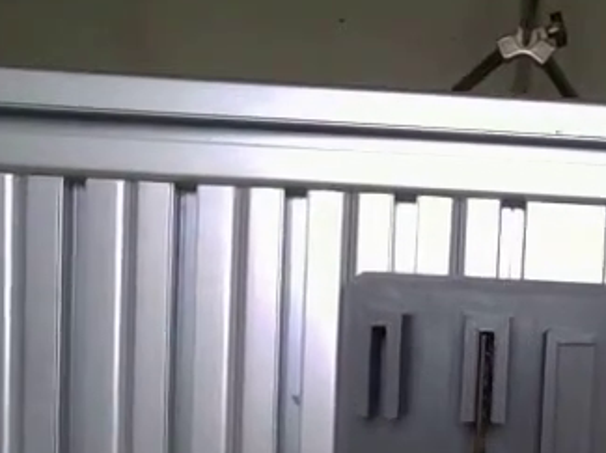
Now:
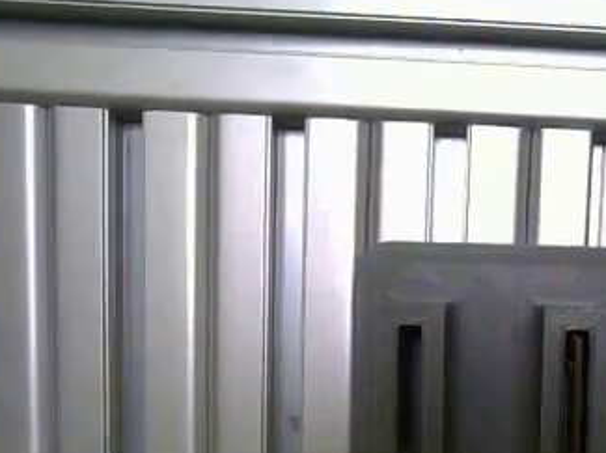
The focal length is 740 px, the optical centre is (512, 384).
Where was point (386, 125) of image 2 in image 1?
[362, 195]
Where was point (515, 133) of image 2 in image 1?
[449, 201]
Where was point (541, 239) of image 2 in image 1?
[467, 270]
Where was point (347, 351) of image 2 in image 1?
[333, 348]
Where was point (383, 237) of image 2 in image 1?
[359, 268]
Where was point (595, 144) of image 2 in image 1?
[504, 207]
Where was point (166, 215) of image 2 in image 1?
[209, 254]
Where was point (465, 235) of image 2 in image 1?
[415, 267]
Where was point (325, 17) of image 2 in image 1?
[320, 123]
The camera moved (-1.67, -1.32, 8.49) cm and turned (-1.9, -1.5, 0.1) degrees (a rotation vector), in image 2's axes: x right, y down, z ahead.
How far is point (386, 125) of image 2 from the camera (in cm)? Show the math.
In image 1: (362, 195)
Lens distortion: small
Corrected for the turn = (362, 195) rotated by (1.9, 1.5, -0.1) degrees = (380, 170)
Disparity in y = 170 - 125 = 45 px
Pixels from centre = 170 - 384 = -214 px
Depth = (focal length × move down - pixels from centre × move ahead) / disparity = (740 × (-1.32) - (-214) × 8.49) / 45 = (-976.8 - (-1816.86)) / 45 = 840.06 / 45 = 18.7 cm
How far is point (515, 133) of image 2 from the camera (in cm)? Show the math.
In image 1: (449, 201)
Lens distortion: small
Corrected for the turn = (449, 201) rotated by (1.9, 1.5, -0.1) degrees = (468, 175)
Disparity in x = 468 - 515 = -47 px
Pixels from centre = 468 - 512 = -44 px
Depth = (focal length × move right - pixels from centre × move ahead) / disparity = (740 × (-1.67) - (-44) × 8.49) / (-47) = (-1235.8 - (-373.56)) / (-47) = -862.24 / (-47) = 18.3 cm
